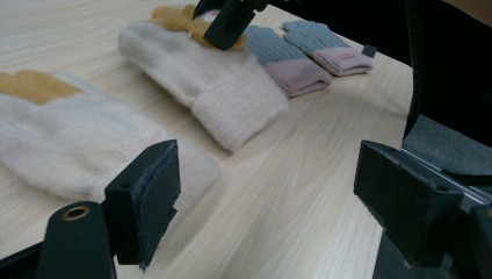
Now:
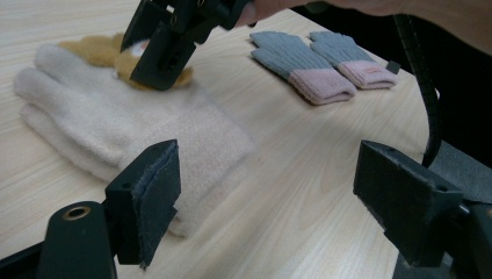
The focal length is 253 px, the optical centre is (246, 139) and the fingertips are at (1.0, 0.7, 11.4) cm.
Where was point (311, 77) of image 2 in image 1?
[284, 69]
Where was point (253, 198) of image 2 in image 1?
[228, 200]
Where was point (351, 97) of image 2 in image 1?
[326, 85]
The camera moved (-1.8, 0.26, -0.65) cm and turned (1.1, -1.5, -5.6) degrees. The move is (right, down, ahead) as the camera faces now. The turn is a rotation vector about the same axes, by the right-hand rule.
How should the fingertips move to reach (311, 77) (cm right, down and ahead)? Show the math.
Match in image 1: (284, 69)
Lens distortion: small
Without the rotation = (284, 69) rotated by (-1.1, 1.5, 5.6) degrees = (297, 78)
Parallax in x = 297 - 311 = -14 px
Pixels from centre = 297 - 246 = 51 px
Depth = (focal length × move right - pixels from centre × move ahead) / parallax = (253 × (-1.8) - 51 × (-0.65)) / (-14) = (-455.4 - (-33.15)) / (-14) = -422.25 / (-14) = 30.2 cm
Right of the camera = (x - centre x) × depth / focal length = (311 - 246) × 30.2 / 253 = 7.8 cm
Down from the camera = (y - centre y) × depth / focal length = (77 - 139) × 30.2 / 253 = -7.4 cm
Offset = (right, down, depth) - fingertips = (7.8, -7.4, 30.2) - (1.0, 0.7, 11.4) = (6.8, -8.1, 18.8) cm
If I closed now, would that point be between the fingertips? no
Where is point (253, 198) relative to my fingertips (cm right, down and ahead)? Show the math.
Match in image 1: (228, 200)
Lens distortion: small
Without the rotation = (228, 200) rotated by (-1.1, 1.5, 5.6) degrees = (228, 203)
Parallax in x = 228 - 253 = -25 px
Pixels from centre = 228 - 246 = -18 px
Depth = (focal length × move right - pixels from centre × move ahead) / parallax = (253 × (-1.8) - (-18) × (-0.65)) / (-25) = (-455.4 - 11.7) / (-25) = -467.1 / (-25) = 18.7 cm
Right of the camera = (x - centre x) × depth / focal length = (253 - 246) × 18.7 / 253 = 0.5 cm
Down from the camera = (y - centre y) × depth / focal length = (198 - 139) × 18.7 / 253 = 4.4 cm
Offset = (right, down, depth) - fingertips = (0.5, 4.4, 18.7) - (1.0, 0.7, 11.4) = (-0.5, 3.7, 7.3) cm
If I closed now, would that point be between the fingertips? no
